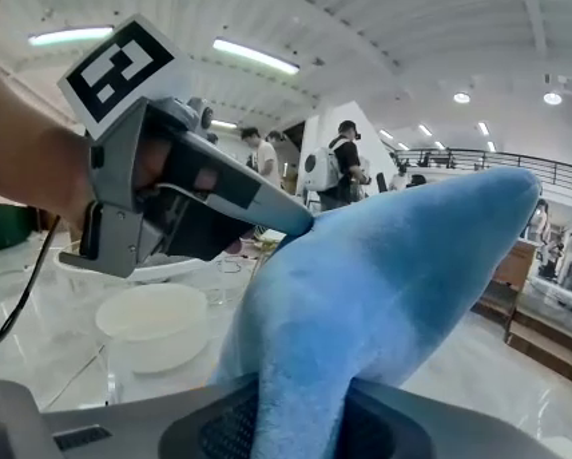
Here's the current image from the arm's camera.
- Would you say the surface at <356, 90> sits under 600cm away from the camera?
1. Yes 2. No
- 1. Yes
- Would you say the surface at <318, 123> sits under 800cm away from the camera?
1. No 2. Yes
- 2. Yes
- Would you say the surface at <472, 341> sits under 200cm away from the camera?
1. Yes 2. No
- 1. Yes
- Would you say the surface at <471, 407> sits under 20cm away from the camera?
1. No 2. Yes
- 1. No
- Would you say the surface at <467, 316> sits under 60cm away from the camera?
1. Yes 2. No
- 2. No
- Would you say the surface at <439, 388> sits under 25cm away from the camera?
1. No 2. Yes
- 1. No
